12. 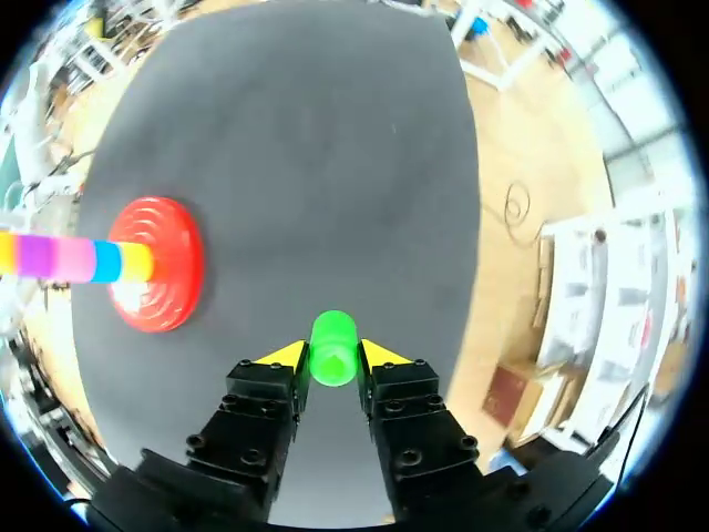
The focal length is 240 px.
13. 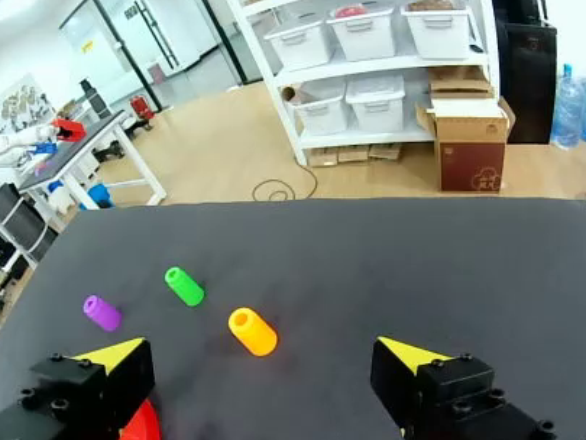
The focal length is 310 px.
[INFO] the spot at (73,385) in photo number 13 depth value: 0.06 m
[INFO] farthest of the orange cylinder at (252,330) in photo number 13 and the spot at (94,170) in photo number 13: the spot at (94,170) in photo number 13
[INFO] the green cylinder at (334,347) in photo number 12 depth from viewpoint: 0.11 m
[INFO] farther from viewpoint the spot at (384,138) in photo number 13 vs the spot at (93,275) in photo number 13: the spot at (384,138) in photo number 13
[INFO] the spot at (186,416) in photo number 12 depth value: 0.23 m
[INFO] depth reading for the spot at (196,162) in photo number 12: 0.24 m
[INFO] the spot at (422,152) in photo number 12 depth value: 0.24 m
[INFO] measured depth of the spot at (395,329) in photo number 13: 0.28 m
